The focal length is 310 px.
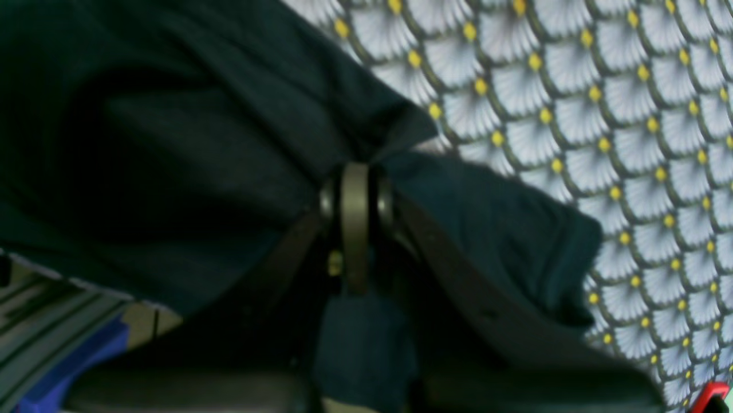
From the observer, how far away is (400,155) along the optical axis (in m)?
0.14

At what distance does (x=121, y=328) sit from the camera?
1.113 feet

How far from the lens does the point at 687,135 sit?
6.69 inches

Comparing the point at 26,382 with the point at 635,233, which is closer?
the point at 635,233

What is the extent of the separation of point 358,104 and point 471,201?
0.08 metres

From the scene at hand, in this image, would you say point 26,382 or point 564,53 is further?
point 26,382

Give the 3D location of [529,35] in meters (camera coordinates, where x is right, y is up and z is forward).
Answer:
(0.079, 0.083, 0.151)

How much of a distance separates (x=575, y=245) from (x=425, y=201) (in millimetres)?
94

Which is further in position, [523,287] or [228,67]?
[523,287]

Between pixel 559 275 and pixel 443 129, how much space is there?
104mm

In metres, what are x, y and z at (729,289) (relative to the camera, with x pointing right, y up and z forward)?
(0.229, -0.052, 0.193)

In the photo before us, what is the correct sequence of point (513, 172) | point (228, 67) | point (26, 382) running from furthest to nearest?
1. point (26, 382)
2. point (513, 172)
3. point (228, 67)

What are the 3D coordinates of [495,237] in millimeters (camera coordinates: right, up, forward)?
(69, -16, 169)

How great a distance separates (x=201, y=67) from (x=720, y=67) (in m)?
0.26

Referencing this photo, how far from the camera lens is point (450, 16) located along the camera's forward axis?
0.15m

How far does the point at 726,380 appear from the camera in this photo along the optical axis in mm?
210

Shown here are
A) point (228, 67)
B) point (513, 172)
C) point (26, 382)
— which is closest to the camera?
point (228, 67)

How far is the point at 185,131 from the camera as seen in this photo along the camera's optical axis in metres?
0.13

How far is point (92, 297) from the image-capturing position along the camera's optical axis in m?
0.30

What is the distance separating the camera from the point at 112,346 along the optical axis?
32.0 cm

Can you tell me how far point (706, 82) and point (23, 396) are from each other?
0.51 metres

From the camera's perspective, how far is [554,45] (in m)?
0.15

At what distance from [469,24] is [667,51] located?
10.6 centimetres
